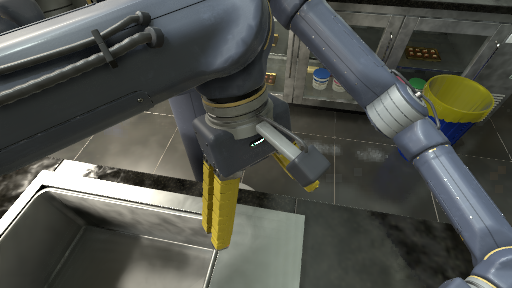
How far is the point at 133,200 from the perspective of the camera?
64.7 cm

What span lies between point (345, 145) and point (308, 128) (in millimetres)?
302

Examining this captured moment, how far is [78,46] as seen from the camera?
0.503 ft

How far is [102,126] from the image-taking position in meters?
0.191

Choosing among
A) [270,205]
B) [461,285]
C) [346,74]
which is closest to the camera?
[461,285]

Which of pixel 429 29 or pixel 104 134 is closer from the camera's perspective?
pixel 429 29

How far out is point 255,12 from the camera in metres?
0.181

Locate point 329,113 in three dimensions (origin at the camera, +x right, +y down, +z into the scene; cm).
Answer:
(59.8, -24.8, 216.4)

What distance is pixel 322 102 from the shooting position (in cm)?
201.9

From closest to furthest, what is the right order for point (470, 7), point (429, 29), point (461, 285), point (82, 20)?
point (82, 20)
point (461, 285)
point (470, 7)
point (429, 29)

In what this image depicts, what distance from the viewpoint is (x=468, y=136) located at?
6.535ft

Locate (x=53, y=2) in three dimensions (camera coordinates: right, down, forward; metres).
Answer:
(-0.343, -0.240, 0.451)

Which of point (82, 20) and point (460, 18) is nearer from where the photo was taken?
point (82, 20)

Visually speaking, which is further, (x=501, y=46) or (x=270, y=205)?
(x=501, y=46)

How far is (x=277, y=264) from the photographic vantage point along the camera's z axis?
55.0 cm

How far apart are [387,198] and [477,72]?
2.996 feet

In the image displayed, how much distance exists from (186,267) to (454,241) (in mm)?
663

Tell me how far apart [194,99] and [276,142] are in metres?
0.564

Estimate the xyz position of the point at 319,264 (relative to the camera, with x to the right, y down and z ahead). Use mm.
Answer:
(132, 250, 552)

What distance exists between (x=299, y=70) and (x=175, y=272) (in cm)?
150.2

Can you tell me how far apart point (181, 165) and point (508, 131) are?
2451mm

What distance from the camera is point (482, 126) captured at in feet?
6.747

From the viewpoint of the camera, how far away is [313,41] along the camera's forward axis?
0.607 meters
